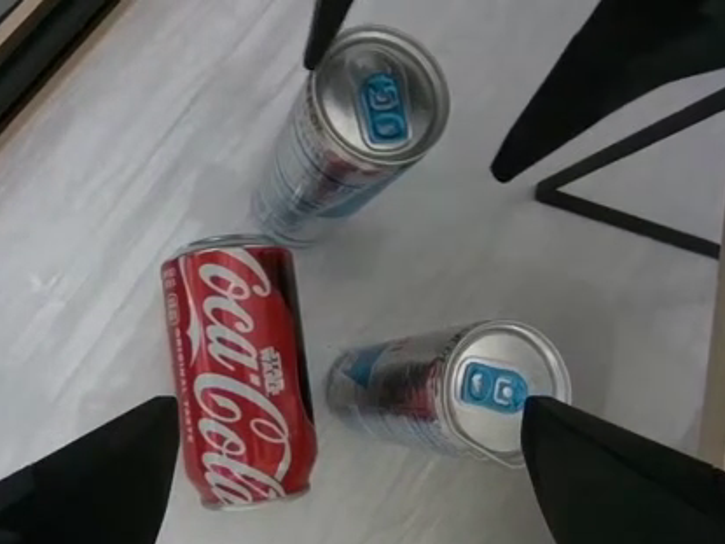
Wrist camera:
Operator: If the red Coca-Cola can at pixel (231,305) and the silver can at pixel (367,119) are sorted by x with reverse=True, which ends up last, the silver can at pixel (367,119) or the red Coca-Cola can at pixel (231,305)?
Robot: the red Coca-Cola can
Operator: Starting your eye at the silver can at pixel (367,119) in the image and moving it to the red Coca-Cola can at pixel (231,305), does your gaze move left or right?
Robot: left
